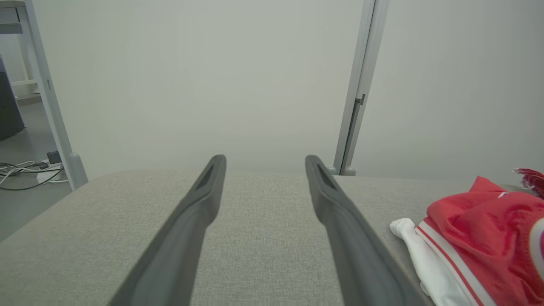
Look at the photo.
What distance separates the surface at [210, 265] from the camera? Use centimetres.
Maybe 23.7 cm.
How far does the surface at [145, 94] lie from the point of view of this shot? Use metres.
About 0.661 m from the camera.
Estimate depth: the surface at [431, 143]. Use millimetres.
It's about 705 mm away.
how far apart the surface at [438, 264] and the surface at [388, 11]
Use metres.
Roughly 0.626 m.
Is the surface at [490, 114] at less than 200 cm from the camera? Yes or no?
Yes
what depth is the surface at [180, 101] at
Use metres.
0.669 m or so.
